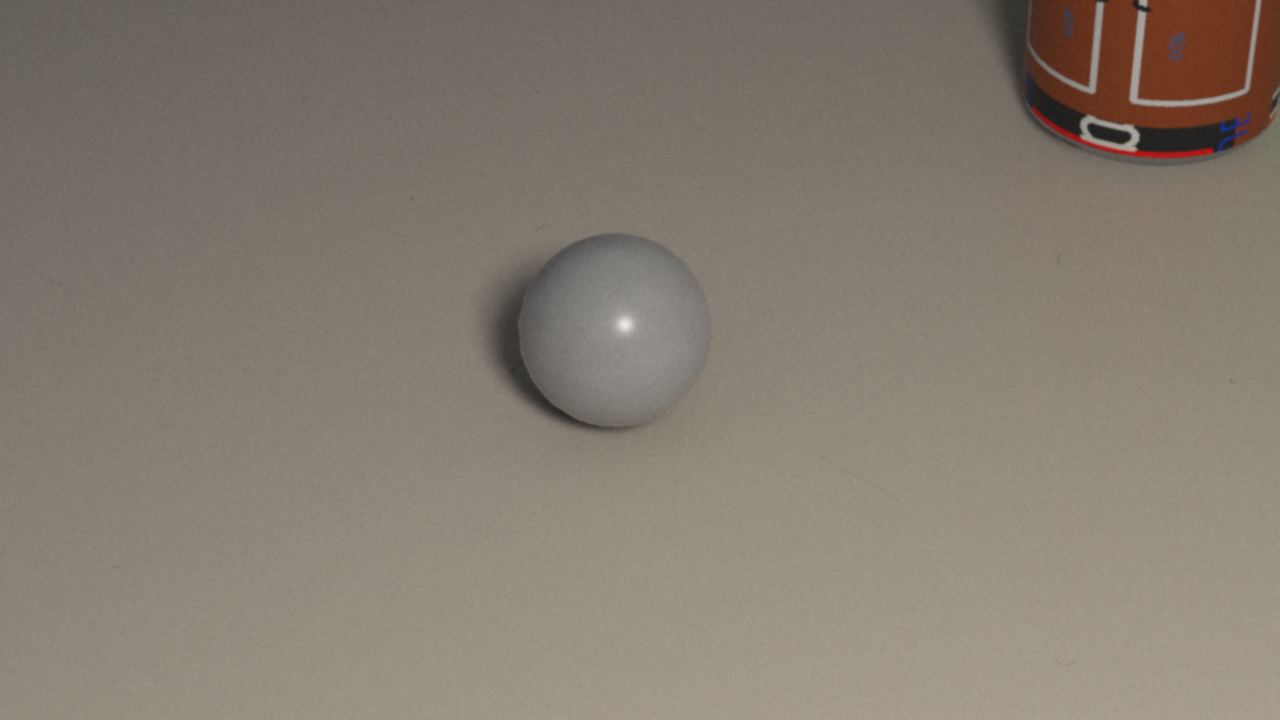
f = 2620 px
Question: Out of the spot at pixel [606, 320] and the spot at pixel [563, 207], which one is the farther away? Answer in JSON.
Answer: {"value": "spot at pixel [563, 207]"}

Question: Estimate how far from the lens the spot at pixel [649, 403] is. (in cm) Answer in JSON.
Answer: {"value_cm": 56.7}

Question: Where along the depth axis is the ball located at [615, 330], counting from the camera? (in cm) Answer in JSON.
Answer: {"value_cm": 55.8}

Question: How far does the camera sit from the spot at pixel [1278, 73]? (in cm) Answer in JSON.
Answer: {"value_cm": 66.6}

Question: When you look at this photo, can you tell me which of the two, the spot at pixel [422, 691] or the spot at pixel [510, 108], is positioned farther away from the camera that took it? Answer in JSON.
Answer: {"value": "spot at pixel [510, 108]"}

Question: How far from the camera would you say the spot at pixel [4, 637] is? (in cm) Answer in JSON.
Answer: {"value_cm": 53.5}

